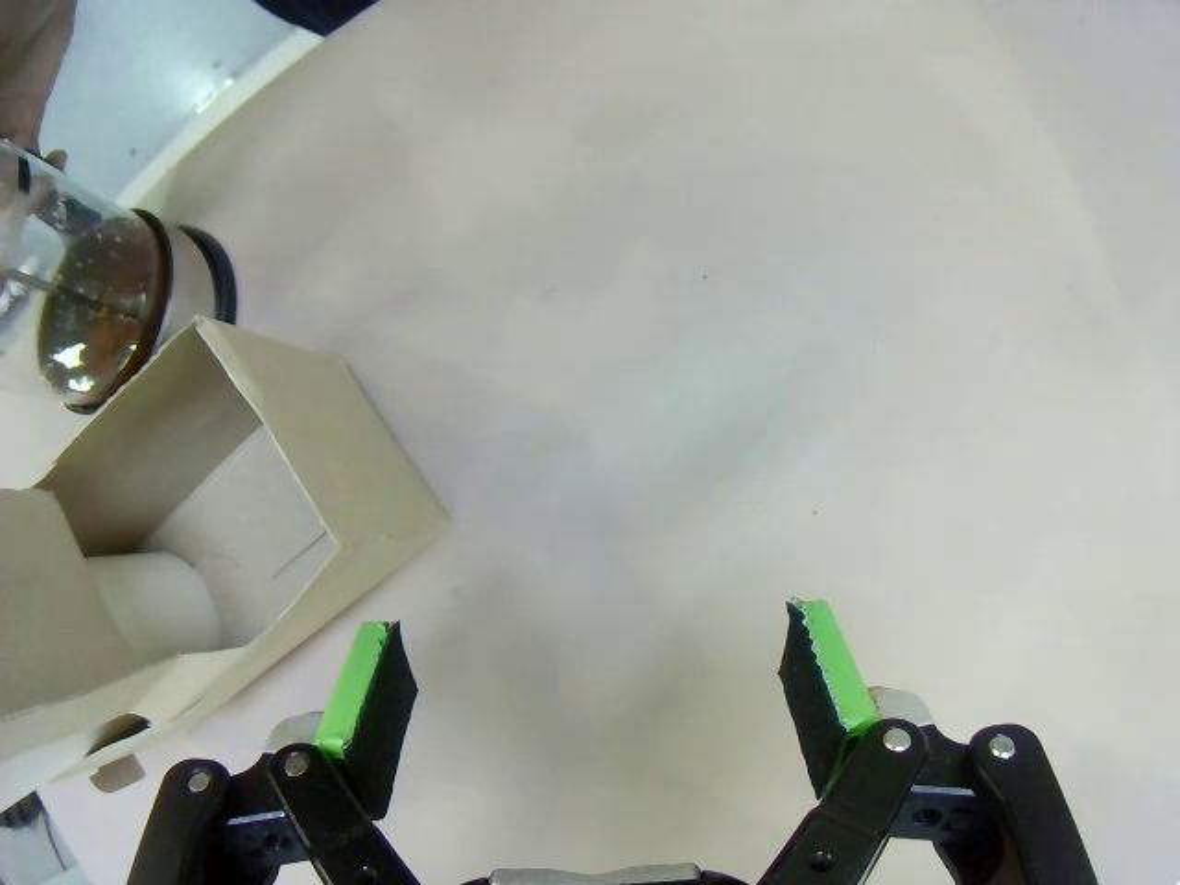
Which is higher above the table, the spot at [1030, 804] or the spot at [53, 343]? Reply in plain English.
It's the spot at [1030, 804].

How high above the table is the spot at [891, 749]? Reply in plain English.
Its height is 6 inches.

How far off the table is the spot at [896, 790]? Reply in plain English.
Its height is 6 inches.

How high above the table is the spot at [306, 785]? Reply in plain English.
Its height is 6 inches.

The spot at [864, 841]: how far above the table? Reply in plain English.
Its height is 6 inches.

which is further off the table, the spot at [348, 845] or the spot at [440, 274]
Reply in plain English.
The spot at [348, 845] is higher.

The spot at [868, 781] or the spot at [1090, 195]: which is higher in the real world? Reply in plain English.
The spot at [868, 781] is higher.

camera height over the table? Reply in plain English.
It's 9 inches up.

